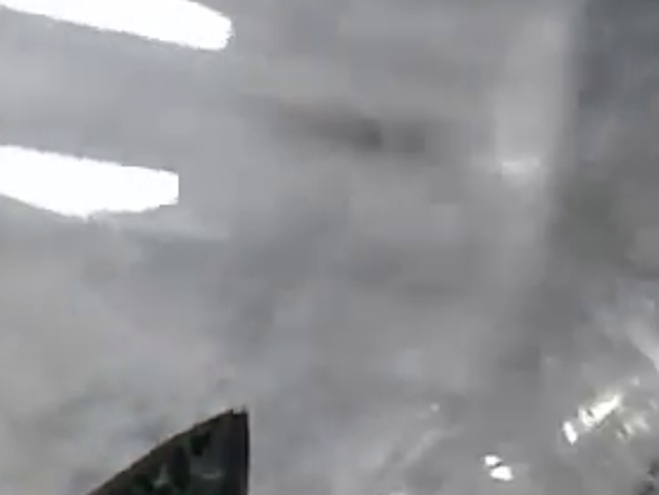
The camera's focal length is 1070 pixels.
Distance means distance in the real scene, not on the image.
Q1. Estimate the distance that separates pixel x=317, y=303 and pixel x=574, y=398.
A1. about 3.6 cm

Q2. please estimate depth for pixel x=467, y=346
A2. about 13.7 cm

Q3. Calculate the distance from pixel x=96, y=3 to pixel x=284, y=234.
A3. about 3.5 cm

